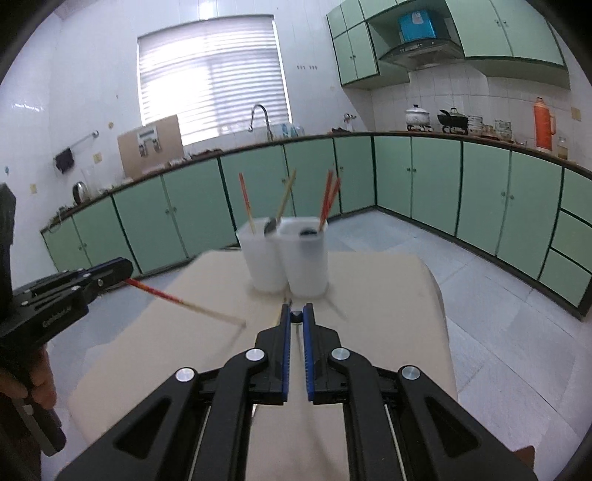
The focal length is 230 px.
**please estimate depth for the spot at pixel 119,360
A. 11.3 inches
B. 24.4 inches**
A

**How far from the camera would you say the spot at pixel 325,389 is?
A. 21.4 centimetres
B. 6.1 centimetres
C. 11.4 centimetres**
B

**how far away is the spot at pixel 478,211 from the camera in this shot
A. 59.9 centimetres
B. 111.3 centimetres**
B

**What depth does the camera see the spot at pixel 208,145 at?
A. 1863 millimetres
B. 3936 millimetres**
A

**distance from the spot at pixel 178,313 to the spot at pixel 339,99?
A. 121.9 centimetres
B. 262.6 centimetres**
B

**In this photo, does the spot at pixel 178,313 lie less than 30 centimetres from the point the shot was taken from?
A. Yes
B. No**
B

